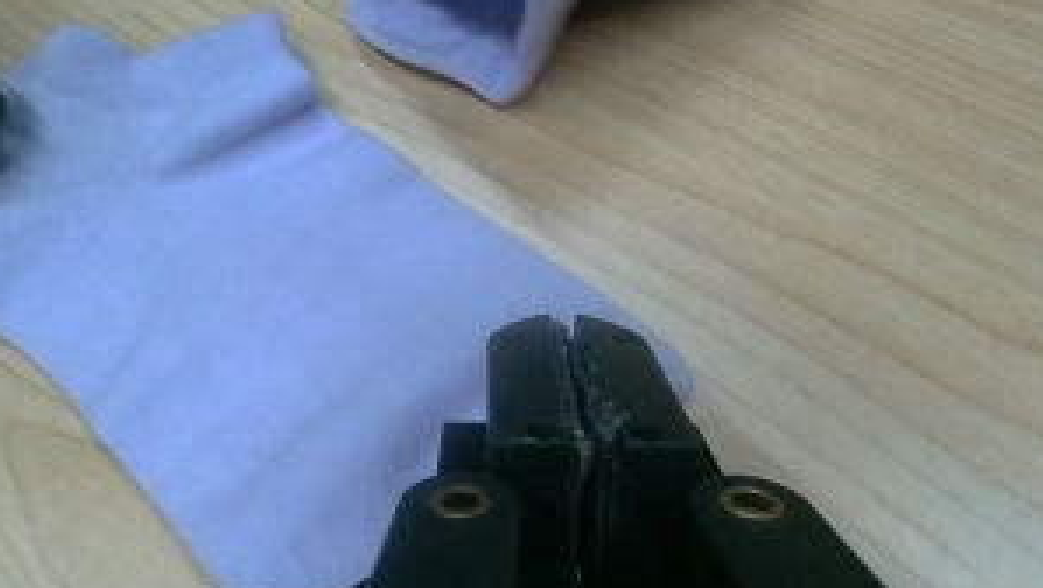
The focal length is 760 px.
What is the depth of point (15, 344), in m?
0.153
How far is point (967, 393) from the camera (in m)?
0.135
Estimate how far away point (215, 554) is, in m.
0.130
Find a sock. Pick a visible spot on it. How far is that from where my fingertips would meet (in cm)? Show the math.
Where the fingertips would meet: pixel (545, 393), depth ≈ 11.2 cm
Sock: pixel (211, 253), depth ≈ 15.7 cm
Ahead = object depth − fingertip depth = 15.7 − 11.2 = 4.5 cm
Right of the fingertips ≈ -6.5 cm
Down from the fingertips ≈ -2.6 cm
Straight-line distance = √(ahead² + right² + down²) = √(4.5² + (-6.5)² + (-2.6)²) = 8.3 cm
